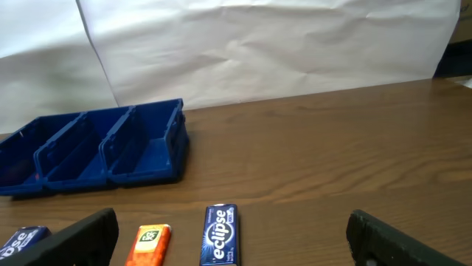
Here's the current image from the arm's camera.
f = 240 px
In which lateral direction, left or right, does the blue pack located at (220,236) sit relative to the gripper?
Left
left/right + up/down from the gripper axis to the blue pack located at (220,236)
Left 0.7 in / down 5.8 in
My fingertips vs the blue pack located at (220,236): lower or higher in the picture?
Higher
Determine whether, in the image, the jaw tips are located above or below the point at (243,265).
Above
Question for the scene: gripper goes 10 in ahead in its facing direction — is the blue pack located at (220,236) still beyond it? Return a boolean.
False
